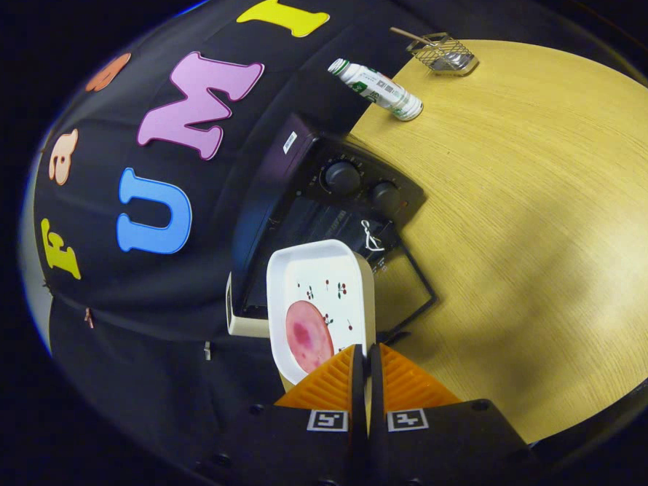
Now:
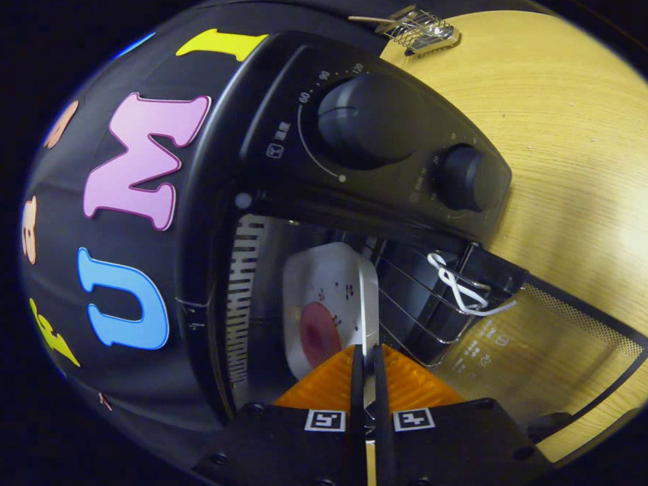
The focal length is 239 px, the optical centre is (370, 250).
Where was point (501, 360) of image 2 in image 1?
[385, 284]
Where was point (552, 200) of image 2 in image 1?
[439, 212]
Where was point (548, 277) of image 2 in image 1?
[418, 249]
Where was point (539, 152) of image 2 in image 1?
[449, 184]
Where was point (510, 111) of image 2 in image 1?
[453, 152]
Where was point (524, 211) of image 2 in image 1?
[424, 213]
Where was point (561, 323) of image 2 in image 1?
[415, 274]
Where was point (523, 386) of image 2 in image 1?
[391, 302]
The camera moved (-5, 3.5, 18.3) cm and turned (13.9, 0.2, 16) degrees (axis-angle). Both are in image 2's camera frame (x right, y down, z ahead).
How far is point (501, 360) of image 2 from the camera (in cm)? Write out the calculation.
Same point in image 1: (385, 284)
Lens distortion: too large to triangulate
Depth by eye: about 14.0 cm
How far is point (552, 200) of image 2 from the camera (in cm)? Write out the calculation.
Same point in image 1: (439, 212)
Lens distortion: too large to triangulate
Depth by eye: about 13.2 cm
